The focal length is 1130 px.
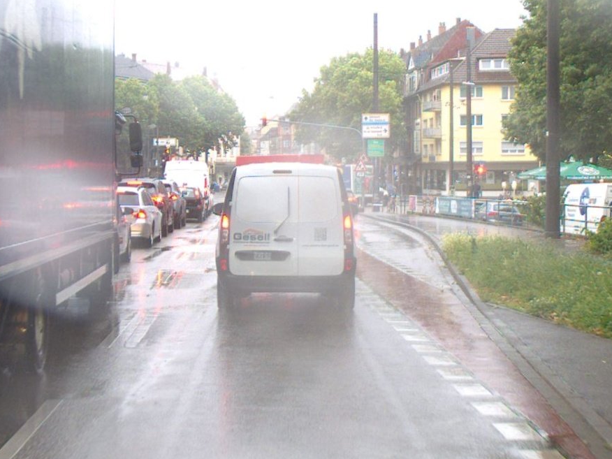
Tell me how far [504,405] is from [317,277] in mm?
5671

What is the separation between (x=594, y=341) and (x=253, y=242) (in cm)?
428

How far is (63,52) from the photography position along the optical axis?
6.67 meters

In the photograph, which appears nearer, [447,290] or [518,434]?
[518,434]

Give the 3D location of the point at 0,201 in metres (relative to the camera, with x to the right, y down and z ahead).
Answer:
(-1.79, -0.15, 6.59)

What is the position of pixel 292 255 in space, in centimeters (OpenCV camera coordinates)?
(-17, 29, 1348)

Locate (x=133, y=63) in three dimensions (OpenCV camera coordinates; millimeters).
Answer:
(-1029, -943, 6671)

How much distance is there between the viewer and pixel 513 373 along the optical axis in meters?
9.31

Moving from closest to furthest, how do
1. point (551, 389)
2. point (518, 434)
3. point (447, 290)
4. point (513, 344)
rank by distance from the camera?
point (518, 434)
point (551, 389)
point (513, 344)
point (447, 290)

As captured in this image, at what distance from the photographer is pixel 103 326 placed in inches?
262

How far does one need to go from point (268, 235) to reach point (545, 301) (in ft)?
11.1

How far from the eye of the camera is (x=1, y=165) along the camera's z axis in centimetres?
659

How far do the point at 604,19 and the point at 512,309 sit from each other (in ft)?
128

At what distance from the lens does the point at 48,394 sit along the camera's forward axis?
6514 mm

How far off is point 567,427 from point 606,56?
42809 millimetres

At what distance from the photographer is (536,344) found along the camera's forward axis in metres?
11.3

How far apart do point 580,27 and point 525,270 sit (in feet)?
113

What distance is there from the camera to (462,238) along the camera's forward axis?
79.0 ft

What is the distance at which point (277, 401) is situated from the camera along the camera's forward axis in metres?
13.5

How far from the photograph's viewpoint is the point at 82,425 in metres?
6.62

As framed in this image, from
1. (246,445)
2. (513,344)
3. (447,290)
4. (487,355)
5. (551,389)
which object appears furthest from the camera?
(447,290)

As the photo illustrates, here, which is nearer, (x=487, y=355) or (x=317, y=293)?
(x=487, y=355)

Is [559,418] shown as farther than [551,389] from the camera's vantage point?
No
